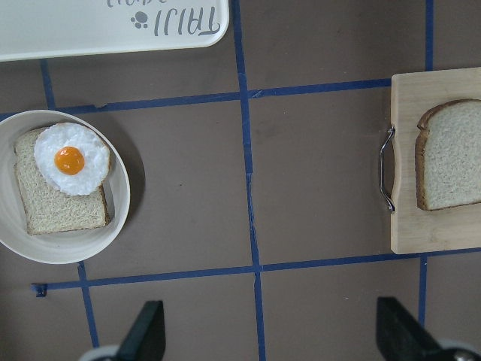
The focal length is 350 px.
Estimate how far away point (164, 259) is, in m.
0.49
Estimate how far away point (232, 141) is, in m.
0.46
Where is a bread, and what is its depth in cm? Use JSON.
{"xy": [448, 142], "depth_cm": 43.6}
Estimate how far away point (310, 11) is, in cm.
42.7
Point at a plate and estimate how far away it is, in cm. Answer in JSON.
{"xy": [72, 246], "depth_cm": 46.9}
